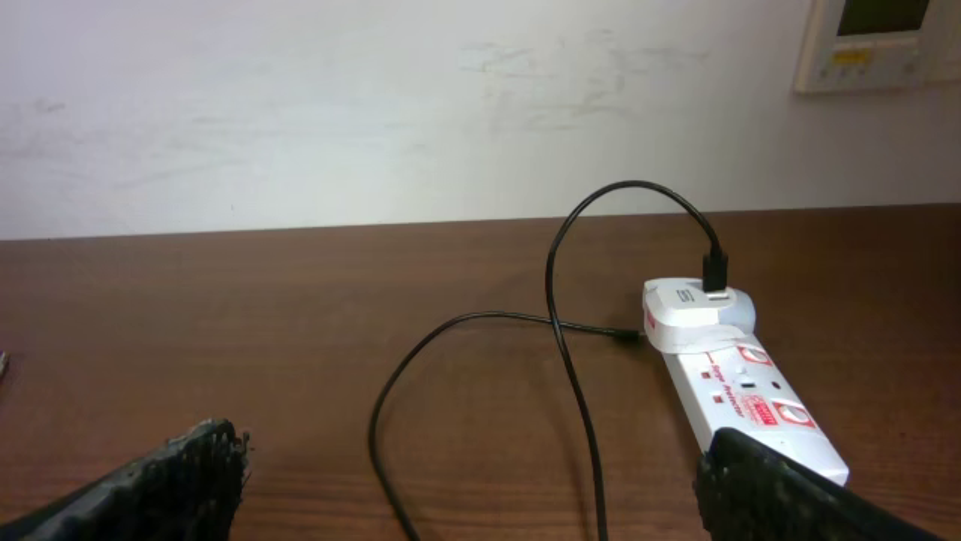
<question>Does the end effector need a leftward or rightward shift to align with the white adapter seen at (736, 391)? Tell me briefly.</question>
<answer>Right, as far as I can tell.</answer>
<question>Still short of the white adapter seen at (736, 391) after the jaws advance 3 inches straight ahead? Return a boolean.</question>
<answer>true</answer>
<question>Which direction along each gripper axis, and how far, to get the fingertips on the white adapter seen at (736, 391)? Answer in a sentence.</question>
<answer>It's 6.4 inches to the right, 4.9 inches down and 6.8 inches forward.</answer>
